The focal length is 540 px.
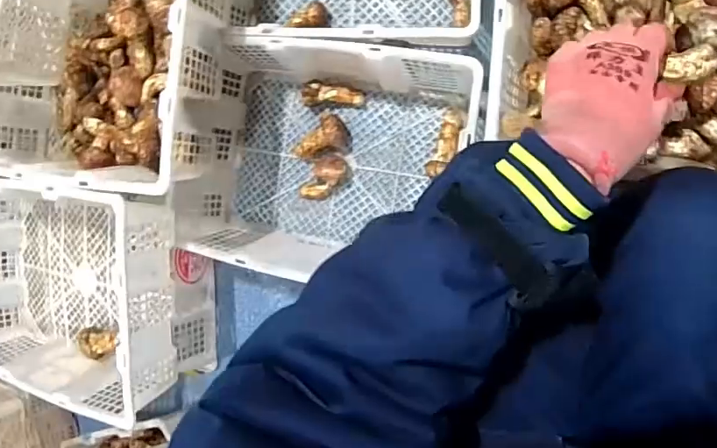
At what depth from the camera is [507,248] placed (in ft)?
0.95

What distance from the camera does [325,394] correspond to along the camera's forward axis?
0.29m

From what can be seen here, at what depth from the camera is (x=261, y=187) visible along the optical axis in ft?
3.16

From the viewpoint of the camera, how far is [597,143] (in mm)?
284

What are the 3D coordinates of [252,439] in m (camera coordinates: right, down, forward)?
(-0.052, 0.109, 0.252)

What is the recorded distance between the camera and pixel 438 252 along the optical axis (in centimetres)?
28.8

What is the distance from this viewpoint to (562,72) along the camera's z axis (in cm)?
32.0

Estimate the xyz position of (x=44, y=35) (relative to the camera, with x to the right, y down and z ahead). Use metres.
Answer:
(-0.466, -0.263, 0.662)

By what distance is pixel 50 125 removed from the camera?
2.960 ft

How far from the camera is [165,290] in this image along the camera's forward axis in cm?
82.0

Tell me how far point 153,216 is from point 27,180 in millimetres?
217

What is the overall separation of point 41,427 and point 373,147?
37.52 inches

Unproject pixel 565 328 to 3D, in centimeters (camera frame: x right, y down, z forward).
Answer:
(16.5, 8.8, 40.7)

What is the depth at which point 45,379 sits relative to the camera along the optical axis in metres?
0.81
